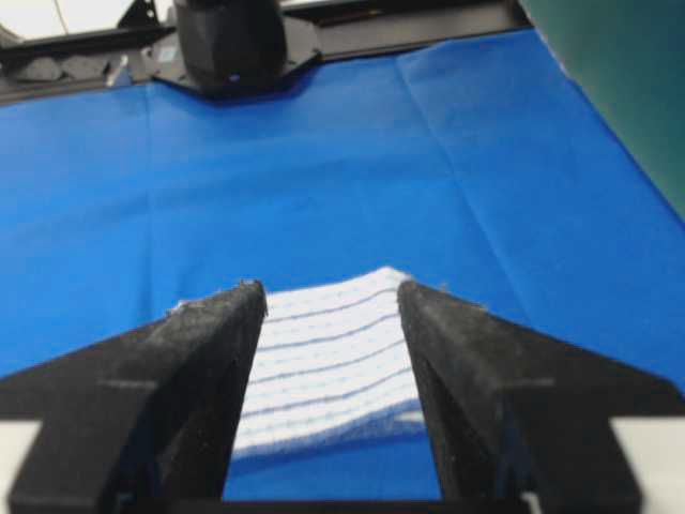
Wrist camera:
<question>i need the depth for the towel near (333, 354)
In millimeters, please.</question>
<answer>501</answer>
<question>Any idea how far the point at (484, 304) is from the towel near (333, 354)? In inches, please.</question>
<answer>5.1</answer>
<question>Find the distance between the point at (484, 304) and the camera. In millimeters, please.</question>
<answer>543</answer>
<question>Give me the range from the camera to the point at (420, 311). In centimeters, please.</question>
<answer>13.1</answer>
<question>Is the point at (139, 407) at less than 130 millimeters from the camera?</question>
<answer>yes</answer>
